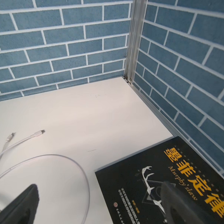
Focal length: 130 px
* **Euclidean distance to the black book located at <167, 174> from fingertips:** 8.1 inches
